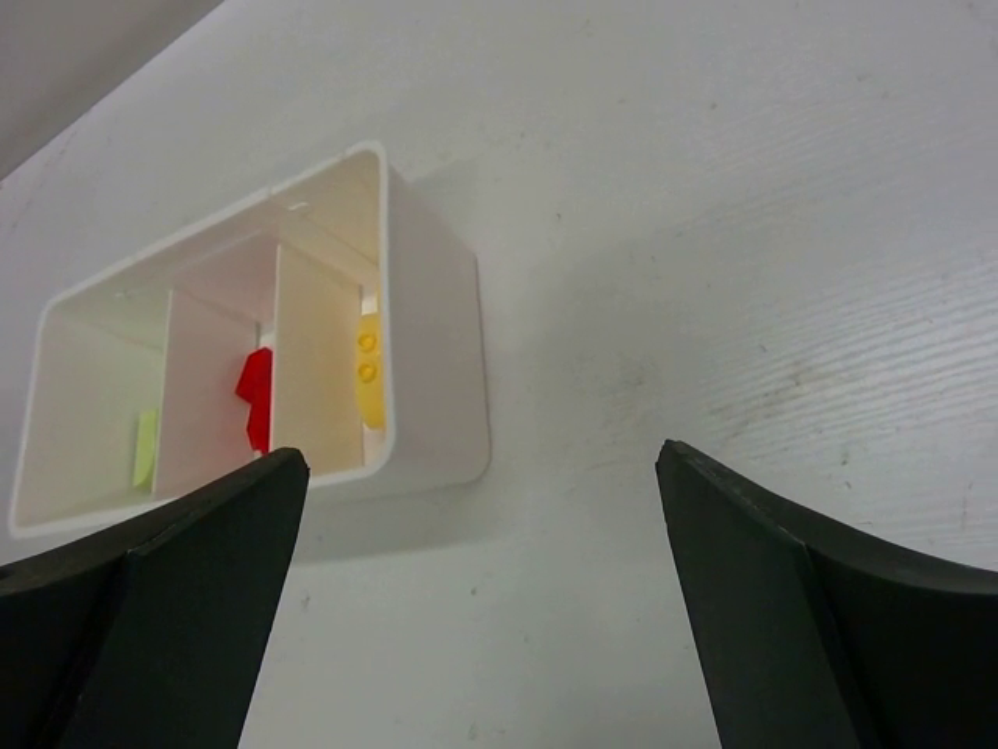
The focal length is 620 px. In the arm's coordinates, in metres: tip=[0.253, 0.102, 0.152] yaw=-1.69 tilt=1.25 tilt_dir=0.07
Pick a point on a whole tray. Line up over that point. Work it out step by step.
Whole tray: pixel (445, 344)
Where the gripper would land: (649, 510)
Gap right in the image ≈ -0.069 m
Gap up in the image ≈ 0.071 m
Image right, in the arm's axes = (cos(yaw), sin(yaw)) = (cos(-1.69), sin(-1.69)) = (-0.119, -0.993)
Image up, in the arm's axes = (-sin(yaw), cos(yaw)) = (0.993, -0.119)
Move = gap right × image right + gap up × image up = -0.069 × (-0.119, -0.993) + 0.071 × (0.993, -0.119) = (0.079, 0.060) m
Target = tip + move = (0.253, 0.102) + (0.079, 0.060) = (0.332, 0.162) m
Distance to move = √(0.079² + 0.060²) = 0.099 m
Lined up to begin with (within 0.02 m)? 0.099 ≥ 0.02, so no
